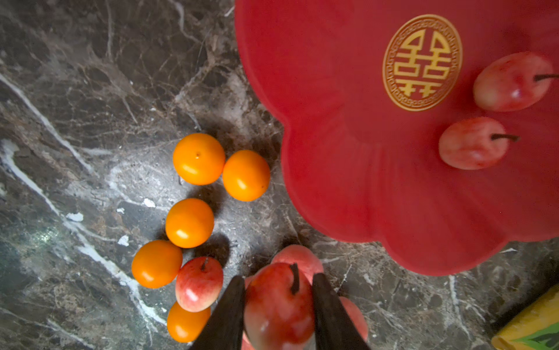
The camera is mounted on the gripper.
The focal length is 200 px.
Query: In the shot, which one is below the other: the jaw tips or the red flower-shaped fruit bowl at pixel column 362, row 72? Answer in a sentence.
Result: In the shot, the jaw tips are below the red flower-shaped fruit bowl at pixel column 362, row 72.
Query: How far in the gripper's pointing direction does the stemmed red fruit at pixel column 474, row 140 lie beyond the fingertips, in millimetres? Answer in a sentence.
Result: Along where the gripper points, the separation between its tips and the stemmed red fruit at pixel column 474, row 140 is 64 mm.
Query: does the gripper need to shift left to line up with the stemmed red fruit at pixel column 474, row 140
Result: nope
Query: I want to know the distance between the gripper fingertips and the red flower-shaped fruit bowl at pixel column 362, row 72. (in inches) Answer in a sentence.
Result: From the end effector fingertips to the red flower-shaped fruit bowl at pixel column 362, row 72 it is 5.6 in.
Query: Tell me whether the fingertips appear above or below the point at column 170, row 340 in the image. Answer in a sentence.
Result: In the image, the fingertips are above the point at column 170, row 340.
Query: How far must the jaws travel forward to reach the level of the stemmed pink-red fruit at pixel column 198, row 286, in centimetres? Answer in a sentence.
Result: The approach depth from the fingertips to the stemmed pink-red fruit at pixel column 198, row 286 is about 3.2 cm.
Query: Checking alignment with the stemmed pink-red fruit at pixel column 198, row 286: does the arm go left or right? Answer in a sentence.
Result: Horizontally, the stemmed pink-red fruit at pixel column 198, row 286 is offset from the gripper to the left.
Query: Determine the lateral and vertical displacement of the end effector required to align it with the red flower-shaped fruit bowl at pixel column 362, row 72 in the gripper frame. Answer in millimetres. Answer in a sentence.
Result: The alignment correction needed for the red flower-shaped fruit bowl at pixel column 362, row 72 in the gripper's frame is 59 mm right and 86 mm up.
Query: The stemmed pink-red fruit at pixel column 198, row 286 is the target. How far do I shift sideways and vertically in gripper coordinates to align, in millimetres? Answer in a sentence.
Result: The alignment correction needed for the stemmed pink-red fruit at pixel column 198, row 286 in the tool frame is 60 mm left and 45 mm down.
